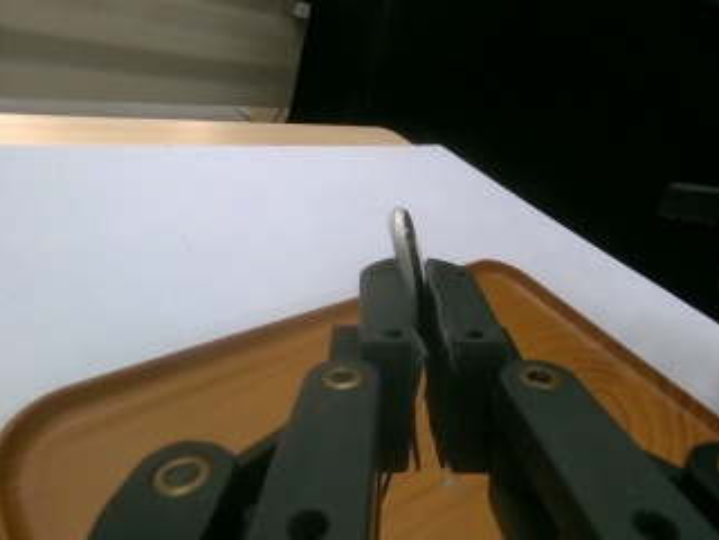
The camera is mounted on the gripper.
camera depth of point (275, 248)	348 millimetres
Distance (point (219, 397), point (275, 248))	141 millimetres
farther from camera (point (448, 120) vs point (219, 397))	point (448, 120)
